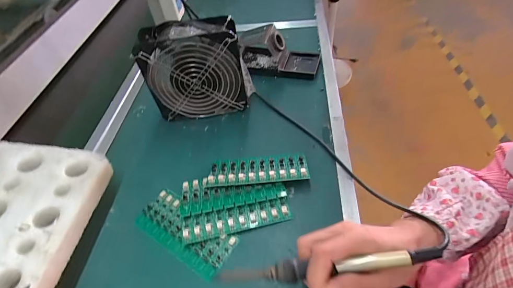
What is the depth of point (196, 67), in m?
0.446
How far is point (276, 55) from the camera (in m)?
0.532
